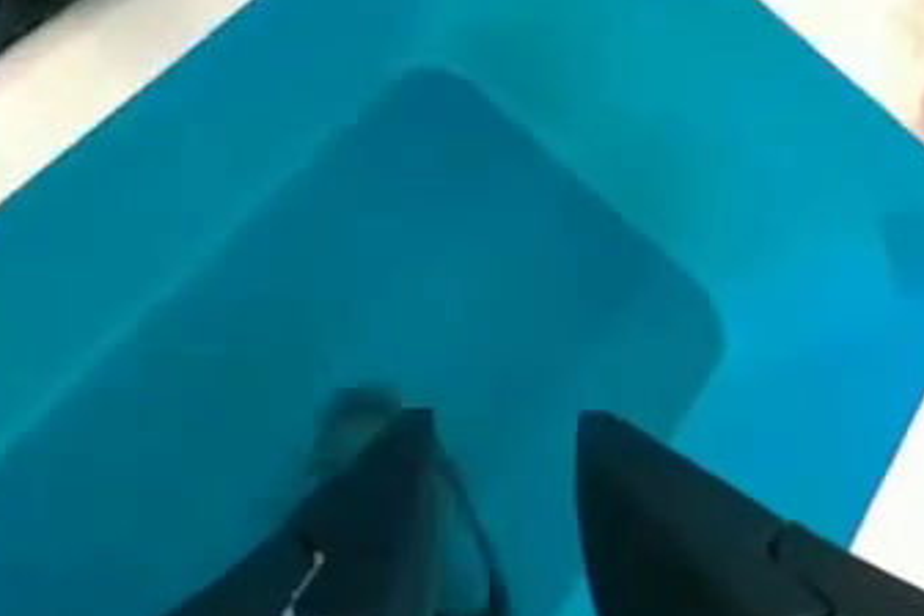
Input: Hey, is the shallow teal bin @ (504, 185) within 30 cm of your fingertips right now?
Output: yes
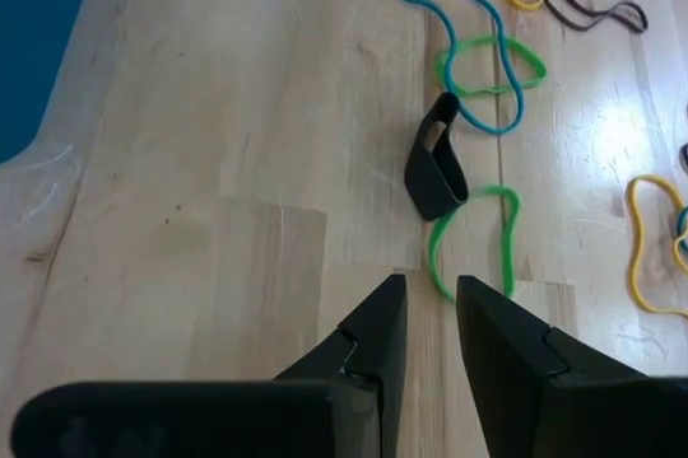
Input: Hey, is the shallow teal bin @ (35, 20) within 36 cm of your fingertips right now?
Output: yes
